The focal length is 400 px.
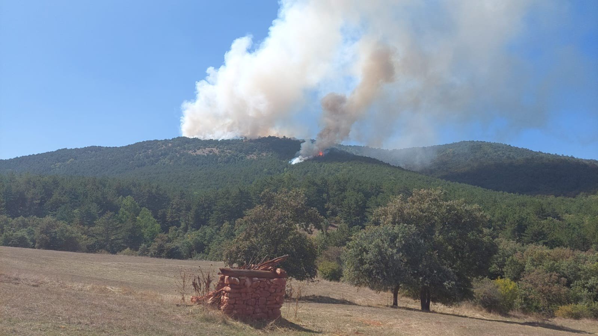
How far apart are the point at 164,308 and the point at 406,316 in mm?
13109

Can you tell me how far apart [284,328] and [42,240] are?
68.1 meters

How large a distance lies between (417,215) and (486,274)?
268 inches

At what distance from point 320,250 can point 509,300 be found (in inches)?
1085

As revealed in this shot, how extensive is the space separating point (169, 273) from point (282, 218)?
565 inches

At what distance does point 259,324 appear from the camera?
14.9m

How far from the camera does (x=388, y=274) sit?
27.1 m

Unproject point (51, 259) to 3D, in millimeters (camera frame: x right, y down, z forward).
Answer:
(-24723, 9136, 39875)

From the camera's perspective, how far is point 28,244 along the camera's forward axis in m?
66.9

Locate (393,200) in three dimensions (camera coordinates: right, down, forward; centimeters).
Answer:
(784, 273, 3316)

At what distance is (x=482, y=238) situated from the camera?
28.8 meters

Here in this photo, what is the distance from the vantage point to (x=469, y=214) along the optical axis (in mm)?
28281

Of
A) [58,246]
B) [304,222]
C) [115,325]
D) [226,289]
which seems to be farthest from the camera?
[58,246]

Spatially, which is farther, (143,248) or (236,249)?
(143,248)

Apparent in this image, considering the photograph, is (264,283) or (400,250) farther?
(400,250)

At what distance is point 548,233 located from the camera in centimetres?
7044

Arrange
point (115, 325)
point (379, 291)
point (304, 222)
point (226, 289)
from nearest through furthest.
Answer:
point (115, 325)
point (226, 289)
point (379, 291)
point (304, 222)

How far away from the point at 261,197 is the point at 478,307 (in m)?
24.1

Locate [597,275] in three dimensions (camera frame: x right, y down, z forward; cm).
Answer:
(2653, 953, 3550)

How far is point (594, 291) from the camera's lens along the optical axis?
110 ft

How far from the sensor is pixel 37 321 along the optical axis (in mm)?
11016

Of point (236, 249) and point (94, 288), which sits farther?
point (236, 249)

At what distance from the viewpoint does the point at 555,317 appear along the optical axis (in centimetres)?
3272
